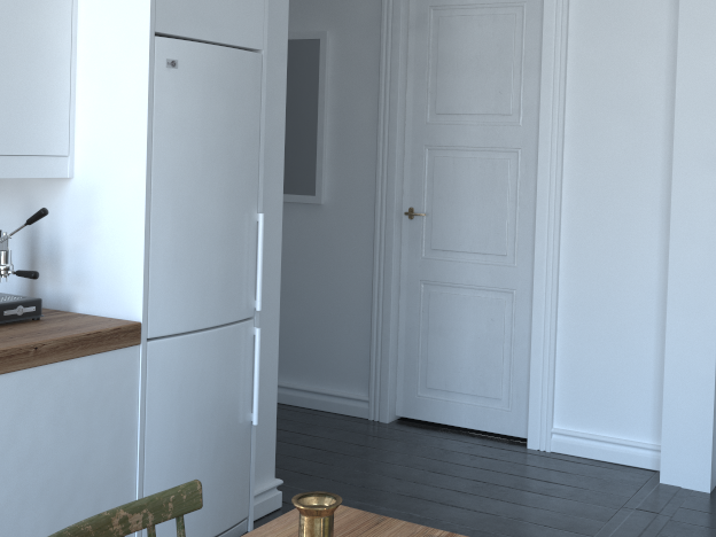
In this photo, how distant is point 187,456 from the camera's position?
356 centimetres

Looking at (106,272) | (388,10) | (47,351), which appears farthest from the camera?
(388,10)

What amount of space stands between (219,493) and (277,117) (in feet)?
4.68

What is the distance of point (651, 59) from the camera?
461cm

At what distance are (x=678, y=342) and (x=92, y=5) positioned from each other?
9.31ft

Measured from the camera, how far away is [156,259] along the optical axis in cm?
335

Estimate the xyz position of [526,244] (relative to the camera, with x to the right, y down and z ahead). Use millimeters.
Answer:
(849, -119, 5073)

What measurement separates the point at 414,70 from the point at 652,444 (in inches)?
88.1

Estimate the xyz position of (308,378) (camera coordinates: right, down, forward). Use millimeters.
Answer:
(-276, 609, 5770)

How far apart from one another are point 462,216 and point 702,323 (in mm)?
1379

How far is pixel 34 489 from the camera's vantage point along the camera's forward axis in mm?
3029

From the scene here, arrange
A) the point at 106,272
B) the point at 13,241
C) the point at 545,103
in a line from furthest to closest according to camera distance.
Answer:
the point at 545,103 → the point at 13,241 → the point at 106,272

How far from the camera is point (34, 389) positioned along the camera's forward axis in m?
2.99

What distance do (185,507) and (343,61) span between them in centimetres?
389

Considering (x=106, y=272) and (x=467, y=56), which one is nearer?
(x=106, y=272)

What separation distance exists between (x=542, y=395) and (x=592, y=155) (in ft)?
3.96

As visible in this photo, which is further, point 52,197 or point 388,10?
point 388,10

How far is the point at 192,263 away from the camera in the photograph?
348 centimetres

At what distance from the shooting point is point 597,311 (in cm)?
486

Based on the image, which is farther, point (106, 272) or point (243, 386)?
point (243, 386)

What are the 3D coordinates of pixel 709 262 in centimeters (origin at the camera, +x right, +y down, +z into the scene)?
(154, -3, 436)

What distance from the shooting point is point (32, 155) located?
10.8 ft

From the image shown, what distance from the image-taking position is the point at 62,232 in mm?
3485
